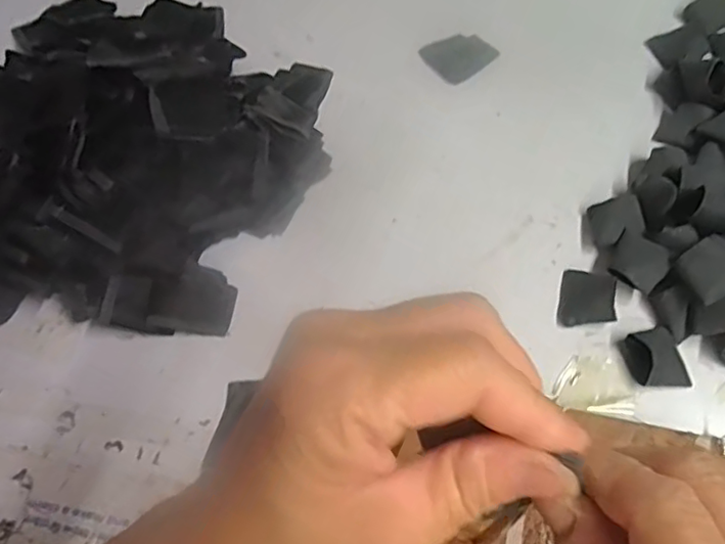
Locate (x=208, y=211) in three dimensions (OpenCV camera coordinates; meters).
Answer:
(-0.106, -0.042, 0.439)

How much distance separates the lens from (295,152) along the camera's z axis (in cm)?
47.5

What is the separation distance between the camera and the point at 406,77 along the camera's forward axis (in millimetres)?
539

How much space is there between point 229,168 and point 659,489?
0.36 meters

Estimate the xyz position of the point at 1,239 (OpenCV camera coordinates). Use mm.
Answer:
(-233, -21, 422)

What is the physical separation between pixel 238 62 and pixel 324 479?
0.47 metres

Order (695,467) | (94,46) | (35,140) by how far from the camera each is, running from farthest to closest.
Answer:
(94,46), (35,140), (695,467)

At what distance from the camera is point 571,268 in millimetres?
446

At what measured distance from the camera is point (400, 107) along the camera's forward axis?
52.3cm

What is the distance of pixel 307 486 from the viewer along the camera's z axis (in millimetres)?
139

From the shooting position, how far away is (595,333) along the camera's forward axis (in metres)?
0.42

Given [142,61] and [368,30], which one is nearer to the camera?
[142,61]

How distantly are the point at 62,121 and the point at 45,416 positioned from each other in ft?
0.62

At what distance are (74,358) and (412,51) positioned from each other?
36.8 centimetres

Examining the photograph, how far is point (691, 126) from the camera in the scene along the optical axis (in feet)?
1.57

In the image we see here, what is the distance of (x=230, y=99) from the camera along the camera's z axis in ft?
1.49

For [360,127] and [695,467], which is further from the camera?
[360,127]

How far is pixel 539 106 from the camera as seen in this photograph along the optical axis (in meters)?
0.52

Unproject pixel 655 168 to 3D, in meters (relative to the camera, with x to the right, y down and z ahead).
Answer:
(0.226, -0.080, 0.464)

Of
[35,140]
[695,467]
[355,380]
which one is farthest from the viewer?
[35,140]

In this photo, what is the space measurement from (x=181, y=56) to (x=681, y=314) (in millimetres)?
393

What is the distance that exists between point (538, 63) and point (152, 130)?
0.33 meters

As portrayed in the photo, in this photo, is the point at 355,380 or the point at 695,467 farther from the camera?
the point at 695,467
